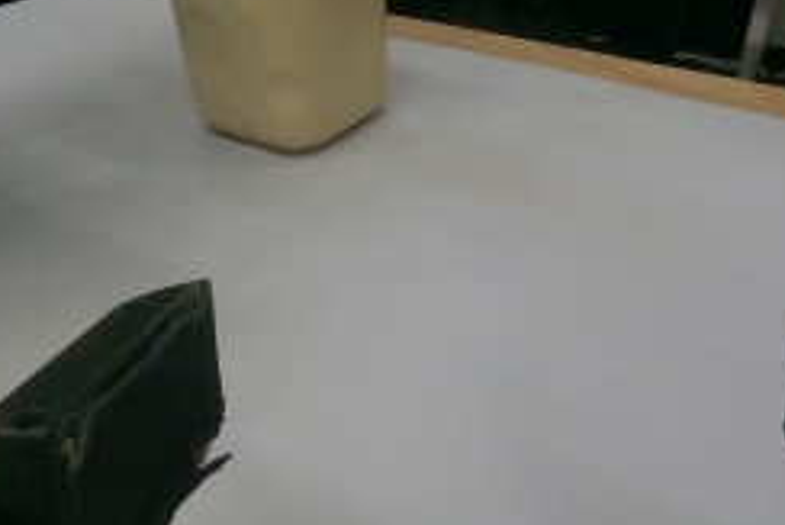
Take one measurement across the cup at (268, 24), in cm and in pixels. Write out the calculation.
Physical span: about 9.8 cm
Edges: (178, 24), (384, 24)
Apparent span = 384 - 178 = 206 px
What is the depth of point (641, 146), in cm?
35.1
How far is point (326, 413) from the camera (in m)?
0.214
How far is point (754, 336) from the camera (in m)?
0.237
